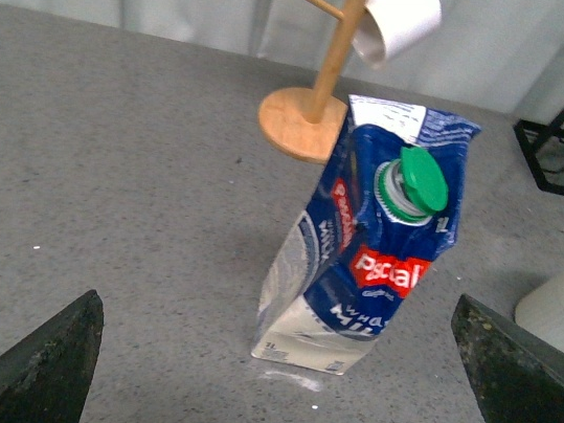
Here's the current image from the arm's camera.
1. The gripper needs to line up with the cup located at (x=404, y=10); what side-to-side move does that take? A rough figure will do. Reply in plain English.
15 centimeters right, approximately.
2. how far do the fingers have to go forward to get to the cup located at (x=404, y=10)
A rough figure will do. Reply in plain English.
Around 37 centimeters to go.
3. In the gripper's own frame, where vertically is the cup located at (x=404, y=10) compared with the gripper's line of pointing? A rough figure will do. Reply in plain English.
Go 5 centimeters up.
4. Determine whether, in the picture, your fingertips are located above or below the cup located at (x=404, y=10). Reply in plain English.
The fingertips appear below the cup located at (x=404, y=10) in the picture.
